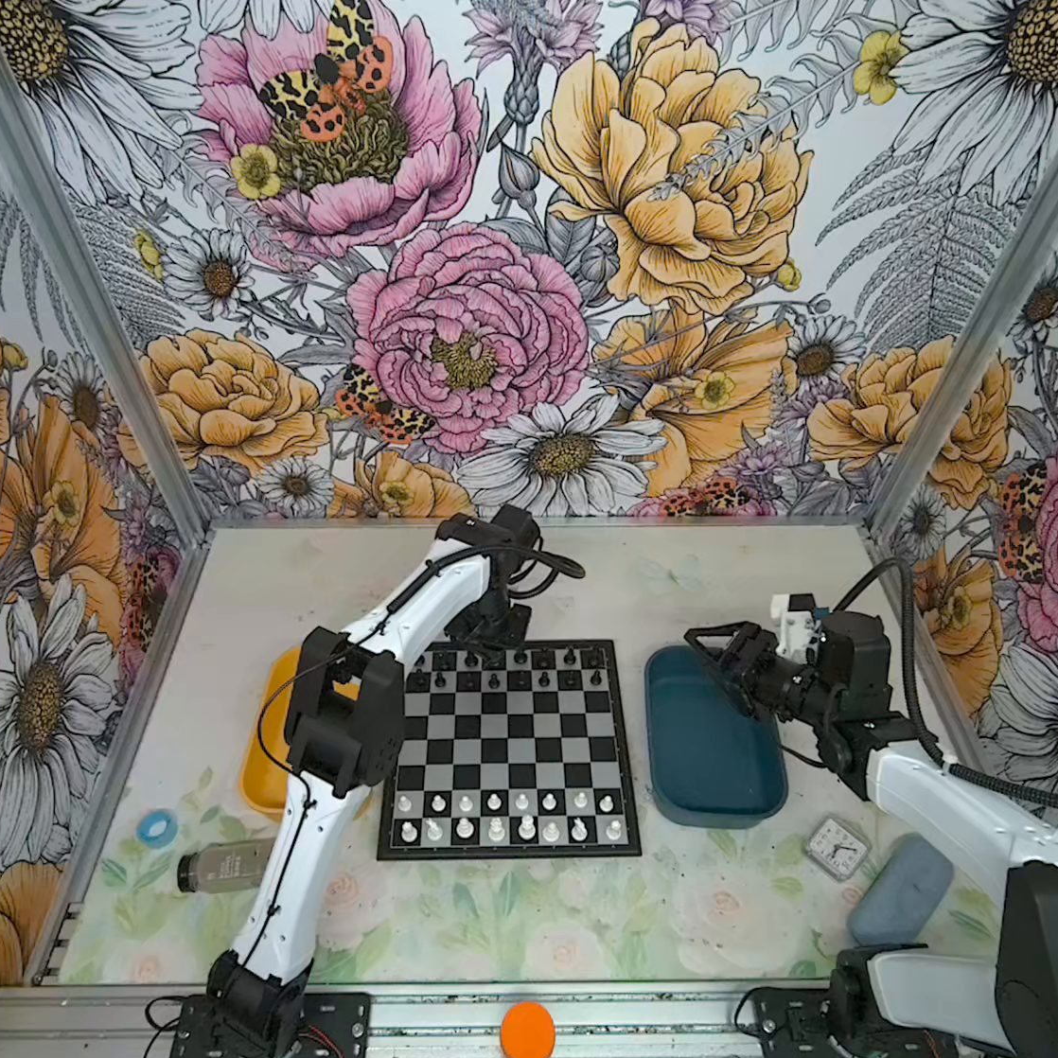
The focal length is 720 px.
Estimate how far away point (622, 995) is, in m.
0.791
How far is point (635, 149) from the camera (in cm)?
83.5
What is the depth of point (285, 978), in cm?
65.0
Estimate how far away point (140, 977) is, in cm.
79.1
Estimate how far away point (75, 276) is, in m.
0.904
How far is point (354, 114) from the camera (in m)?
0.812
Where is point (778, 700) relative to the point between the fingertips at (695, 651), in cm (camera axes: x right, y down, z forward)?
6.0, 4.3, -10.9
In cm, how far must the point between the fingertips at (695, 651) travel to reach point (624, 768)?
18.4
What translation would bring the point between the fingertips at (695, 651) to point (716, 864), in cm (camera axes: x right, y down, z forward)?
2.6, 25.7, 0.0
